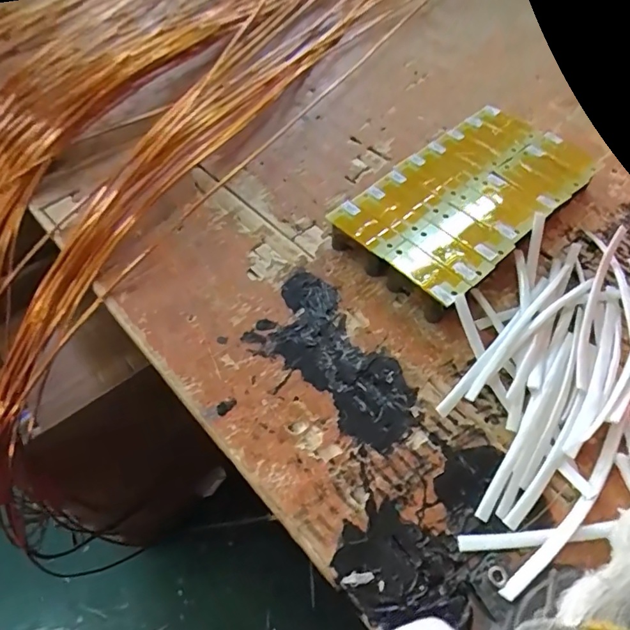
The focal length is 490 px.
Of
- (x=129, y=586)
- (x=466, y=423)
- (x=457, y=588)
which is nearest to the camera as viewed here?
(x=457, y=588)

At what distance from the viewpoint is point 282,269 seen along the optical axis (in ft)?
1.52

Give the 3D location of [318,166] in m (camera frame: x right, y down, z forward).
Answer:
(0.004, -0.169, 0.560)

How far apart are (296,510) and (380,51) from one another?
0.64 m

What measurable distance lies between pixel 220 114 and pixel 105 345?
0.45 metres

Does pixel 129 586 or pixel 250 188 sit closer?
pixel 250 188

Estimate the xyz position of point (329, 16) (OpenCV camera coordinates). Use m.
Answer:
(0.023, -0.472, 0.778)

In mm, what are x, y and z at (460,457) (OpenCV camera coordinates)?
(106, 104, 358)

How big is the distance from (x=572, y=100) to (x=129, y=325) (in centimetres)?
59.9

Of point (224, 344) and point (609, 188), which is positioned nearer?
point (224, 344)

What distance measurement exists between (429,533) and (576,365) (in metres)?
0.18

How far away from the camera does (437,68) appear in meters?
0.68

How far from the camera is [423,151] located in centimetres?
51.4

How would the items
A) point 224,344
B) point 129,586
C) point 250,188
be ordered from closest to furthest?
point 224,344 → point 250,188 → point 129,586

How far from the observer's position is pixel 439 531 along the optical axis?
1.077 ft

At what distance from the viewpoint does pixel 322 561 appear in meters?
0.32

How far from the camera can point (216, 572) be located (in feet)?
3.38

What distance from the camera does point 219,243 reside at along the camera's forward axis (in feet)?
1.60

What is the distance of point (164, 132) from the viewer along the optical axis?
1.788 feet

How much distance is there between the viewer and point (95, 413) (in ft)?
2.16

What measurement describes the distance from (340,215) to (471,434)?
226 millimetres

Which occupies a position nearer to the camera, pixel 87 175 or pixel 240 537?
pixel 87 175

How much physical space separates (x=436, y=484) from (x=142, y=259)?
0.33 m
